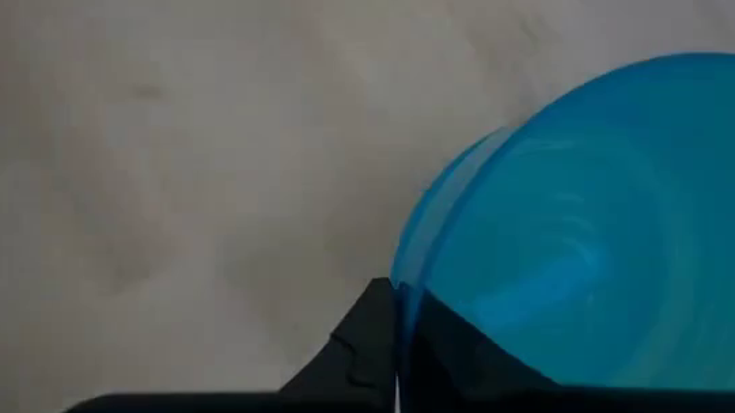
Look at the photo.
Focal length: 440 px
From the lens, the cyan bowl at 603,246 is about 13.3 centimetres away.
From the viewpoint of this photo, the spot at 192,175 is 17.1 centimetres away.
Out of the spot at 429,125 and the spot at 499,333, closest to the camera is the spot at 499,333.
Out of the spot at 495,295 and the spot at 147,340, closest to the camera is the spot at 495,295.
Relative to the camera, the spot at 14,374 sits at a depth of 17.1 centimetres.
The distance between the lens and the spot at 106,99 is 16.8 centimetres.
